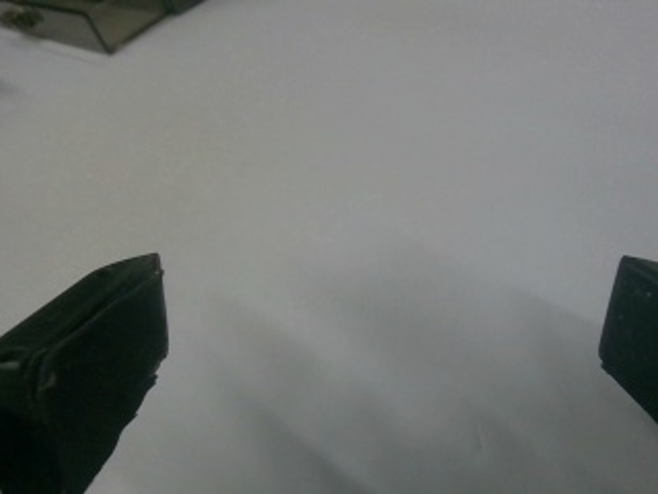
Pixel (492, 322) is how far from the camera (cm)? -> 14.1 cm
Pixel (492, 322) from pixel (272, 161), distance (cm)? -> 12.6 cm
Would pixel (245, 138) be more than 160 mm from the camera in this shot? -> yes
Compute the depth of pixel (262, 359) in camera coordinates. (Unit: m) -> 0.147 m
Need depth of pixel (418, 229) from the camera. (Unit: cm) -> 17.1 cm
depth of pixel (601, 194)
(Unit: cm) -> 16.6 cm
